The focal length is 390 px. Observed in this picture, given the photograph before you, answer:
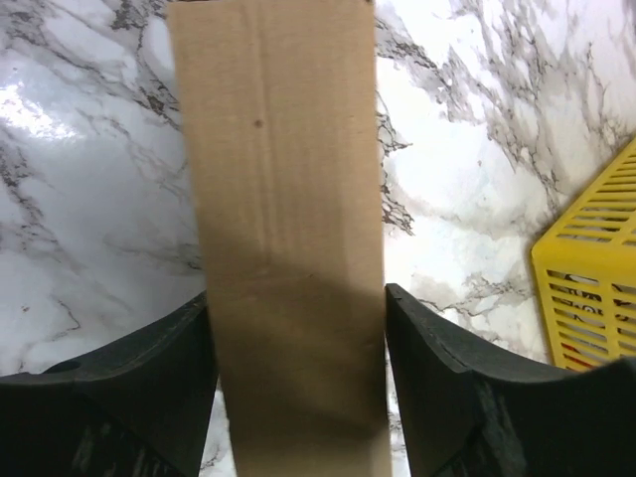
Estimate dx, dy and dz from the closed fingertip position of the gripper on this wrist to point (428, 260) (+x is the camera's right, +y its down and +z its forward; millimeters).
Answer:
(82, -6, 123)

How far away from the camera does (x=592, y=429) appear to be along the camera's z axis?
0.132ft

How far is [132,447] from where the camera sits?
7.4 centimetres

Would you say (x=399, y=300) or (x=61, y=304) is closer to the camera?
(x=399, y=300)

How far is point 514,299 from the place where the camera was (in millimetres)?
342

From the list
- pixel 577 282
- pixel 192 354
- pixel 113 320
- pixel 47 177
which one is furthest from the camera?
pixel 577 282

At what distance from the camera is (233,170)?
10.5 centimetres

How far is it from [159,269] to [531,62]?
309 millimetres

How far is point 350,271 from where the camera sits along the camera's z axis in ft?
0.381

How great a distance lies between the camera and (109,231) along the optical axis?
16.2 cm

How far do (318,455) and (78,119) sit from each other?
15.3 cm

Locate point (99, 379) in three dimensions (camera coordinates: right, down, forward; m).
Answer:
(-0.037, 0.023, 0.064)

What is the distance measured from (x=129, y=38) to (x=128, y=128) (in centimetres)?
3.6

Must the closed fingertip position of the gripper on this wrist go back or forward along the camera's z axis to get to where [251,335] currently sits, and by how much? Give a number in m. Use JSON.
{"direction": "back", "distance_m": 0.032}

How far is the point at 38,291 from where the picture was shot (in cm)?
15.2

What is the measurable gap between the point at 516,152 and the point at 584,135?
0.113 m

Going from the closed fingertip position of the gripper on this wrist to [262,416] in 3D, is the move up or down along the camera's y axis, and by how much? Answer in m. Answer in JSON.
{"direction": "down", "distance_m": 0.037}

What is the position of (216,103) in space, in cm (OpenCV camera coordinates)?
(-2.7, -3.6, 10.1)

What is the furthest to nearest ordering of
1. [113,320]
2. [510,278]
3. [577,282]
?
[510,278] > [577,282] > [113,320]

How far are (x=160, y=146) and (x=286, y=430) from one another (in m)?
0.125

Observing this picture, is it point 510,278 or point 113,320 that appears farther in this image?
point 510,278

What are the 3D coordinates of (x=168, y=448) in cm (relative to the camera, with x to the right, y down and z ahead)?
(-3.6, 4.9, 9.1)

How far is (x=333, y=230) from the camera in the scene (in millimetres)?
112

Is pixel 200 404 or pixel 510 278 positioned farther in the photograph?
pixel 510 278

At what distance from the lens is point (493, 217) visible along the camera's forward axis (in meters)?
0.306

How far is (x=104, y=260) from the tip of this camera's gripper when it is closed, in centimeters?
8.7
